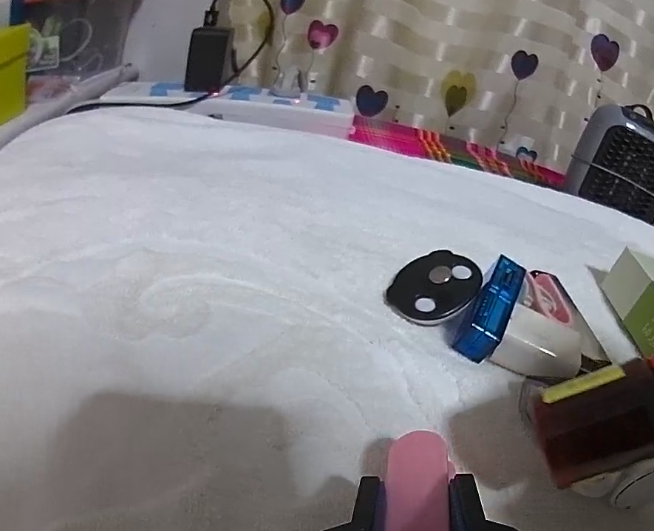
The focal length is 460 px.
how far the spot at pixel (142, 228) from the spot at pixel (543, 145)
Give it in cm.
63.5
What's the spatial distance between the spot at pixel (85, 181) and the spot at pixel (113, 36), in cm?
51.7
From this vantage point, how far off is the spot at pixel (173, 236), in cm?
22.1
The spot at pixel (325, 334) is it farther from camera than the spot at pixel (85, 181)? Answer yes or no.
No
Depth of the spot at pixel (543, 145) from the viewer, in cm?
65.5
